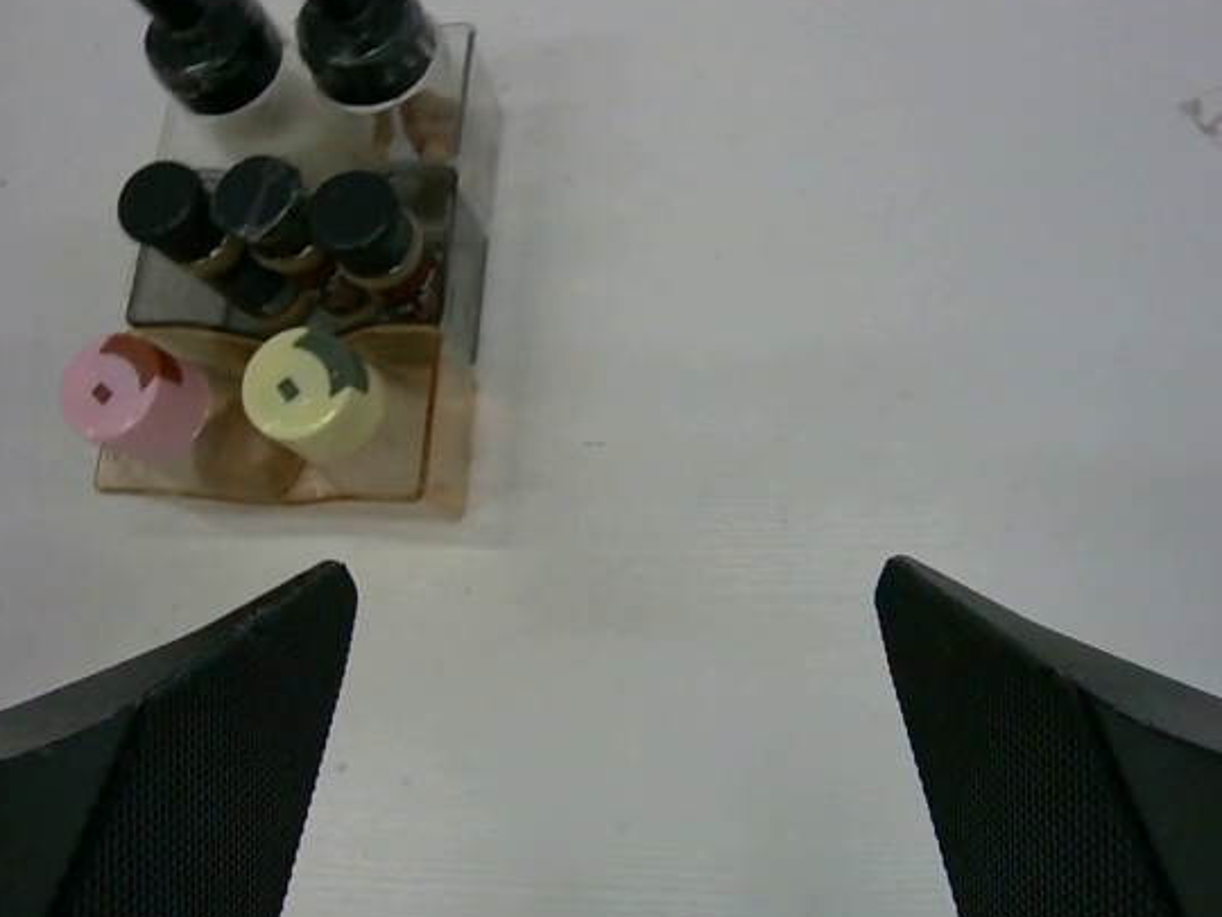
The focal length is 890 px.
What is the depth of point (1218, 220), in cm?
42.0
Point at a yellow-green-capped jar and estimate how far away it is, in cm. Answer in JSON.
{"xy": [313, 392], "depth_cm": 34.5}
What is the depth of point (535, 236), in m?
0.47
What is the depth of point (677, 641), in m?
0.41
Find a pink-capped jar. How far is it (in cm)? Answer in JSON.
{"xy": [121, 392], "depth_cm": 35.7}
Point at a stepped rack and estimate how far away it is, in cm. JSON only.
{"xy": [449, 453], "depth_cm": 40.9}
